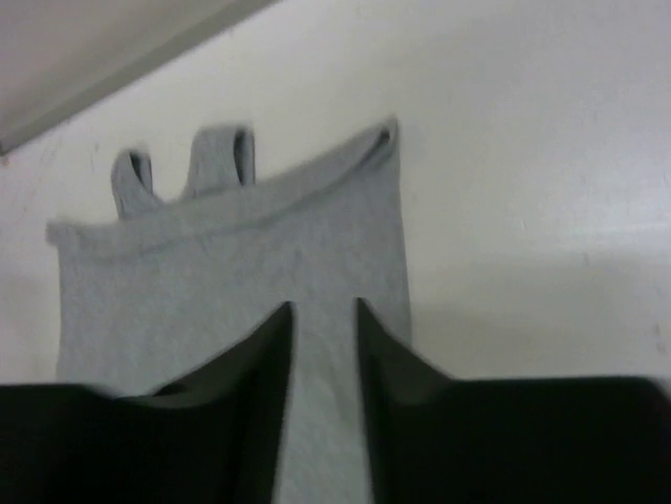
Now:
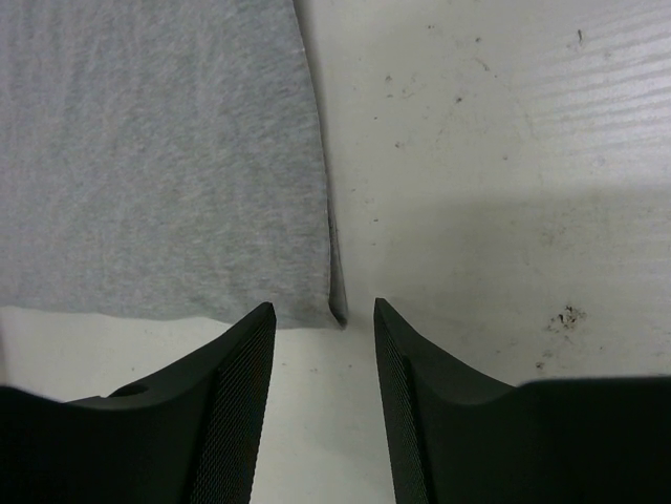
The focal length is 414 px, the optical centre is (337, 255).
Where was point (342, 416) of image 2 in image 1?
out of view
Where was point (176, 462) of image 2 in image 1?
on the gripper
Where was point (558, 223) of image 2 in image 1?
out of view
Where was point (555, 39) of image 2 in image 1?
out of view
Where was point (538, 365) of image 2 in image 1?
out of view
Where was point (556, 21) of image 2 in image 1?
out of view
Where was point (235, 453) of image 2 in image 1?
on the gripper
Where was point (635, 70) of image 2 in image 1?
out of view
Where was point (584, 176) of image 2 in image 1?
out of view
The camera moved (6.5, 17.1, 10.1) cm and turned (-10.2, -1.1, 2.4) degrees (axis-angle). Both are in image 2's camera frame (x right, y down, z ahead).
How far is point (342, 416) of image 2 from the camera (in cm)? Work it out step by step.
Match in image 1: out of view, so can't triangulate
Estimated depth: about 17.7 cm
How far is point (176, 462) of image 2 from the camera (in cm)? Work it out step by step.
Match in image 1: it moves with the camera, so can't triangulate
Estimated depth: about 6.4 cm
